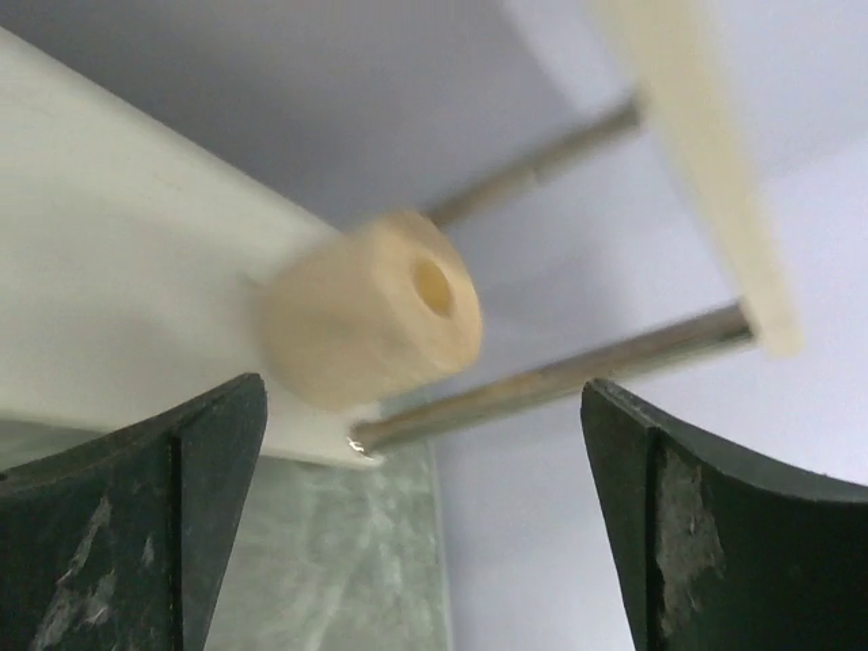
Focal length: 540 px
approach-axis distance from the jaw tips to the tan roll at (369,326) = 12 centimeters
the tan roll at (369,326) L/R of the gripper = left
